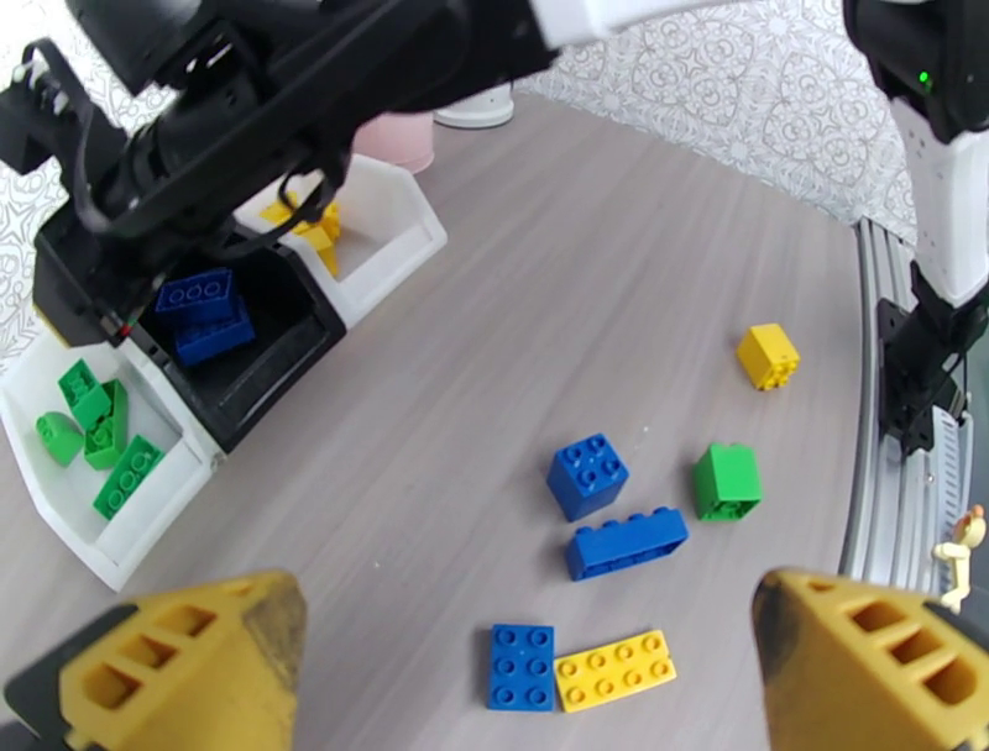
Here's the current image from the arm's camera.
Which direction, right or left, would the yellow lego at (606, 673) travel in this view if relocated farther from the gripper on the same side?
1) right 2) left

1

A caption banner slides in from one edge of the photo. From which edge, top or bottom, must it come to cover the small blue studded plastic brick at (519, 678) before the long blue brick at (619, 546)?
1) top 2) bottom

2

